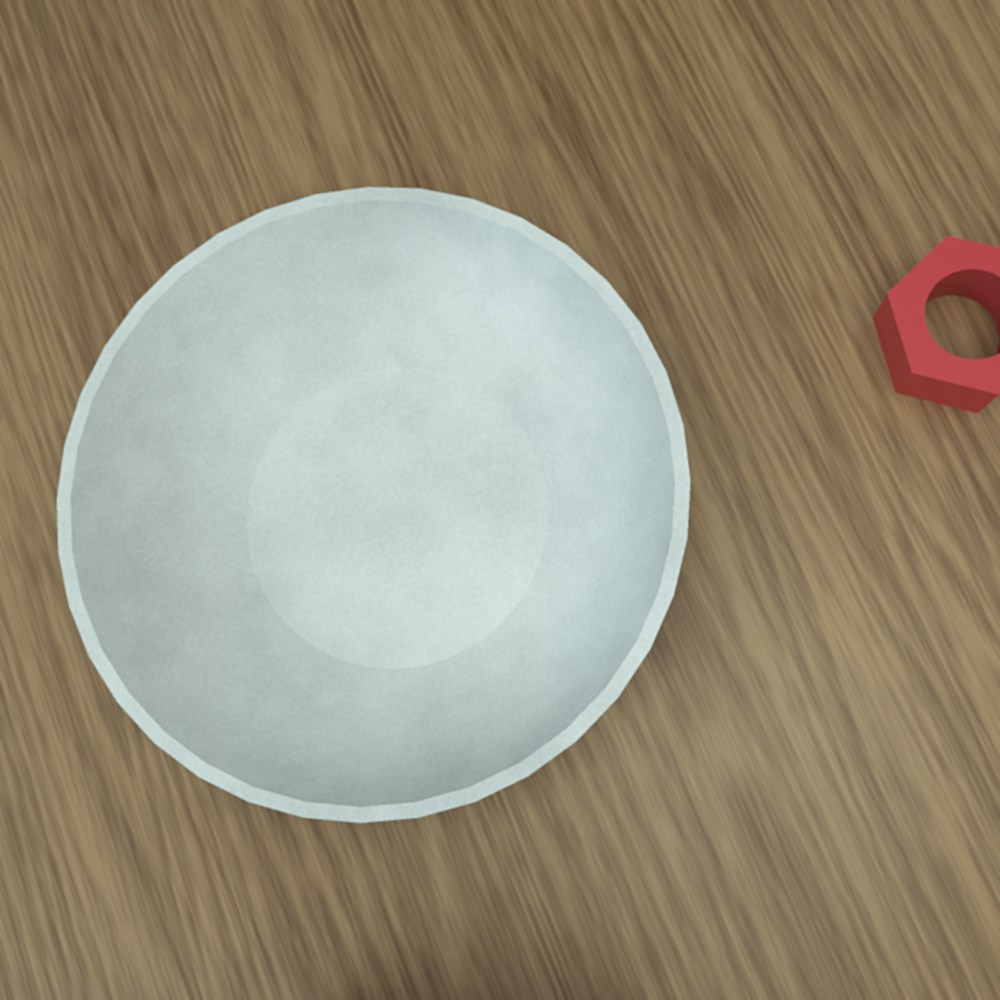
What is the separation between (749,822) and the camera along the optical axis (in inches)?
10.28

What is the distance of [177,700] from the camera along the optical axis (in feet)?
0.82

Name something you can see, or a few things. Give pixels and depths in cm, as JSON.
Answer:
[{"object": "bowl", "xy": [373, 504], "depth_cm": 27.9}]

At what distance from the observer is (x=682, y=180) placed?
0.944 ft

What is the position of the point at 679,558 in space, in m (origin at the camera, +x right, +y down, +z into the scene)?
(0.036, 0.012, 0.236)

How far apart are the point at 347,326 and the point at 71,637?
0.326 feet

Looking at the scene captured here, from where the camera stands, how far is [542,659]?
0.847ft

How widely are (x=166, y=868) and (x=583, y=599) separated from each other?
114 mm

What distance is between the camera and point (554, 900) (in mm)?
263

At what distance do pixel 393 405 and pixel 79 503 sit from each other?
0.242 feet

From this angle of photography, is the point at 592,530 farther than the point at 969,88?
No

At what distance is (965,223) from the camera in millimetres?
278

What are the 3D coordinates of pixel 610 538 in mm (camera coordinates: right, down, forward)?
(24, 8, 259)

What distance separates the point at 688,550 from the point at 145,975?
0.16m

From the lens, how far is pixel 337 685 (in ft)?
0.88

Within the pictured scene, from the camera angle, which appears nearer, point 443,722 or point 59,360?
point 443,722

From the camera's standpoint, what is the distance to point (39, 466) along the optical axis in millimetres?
294
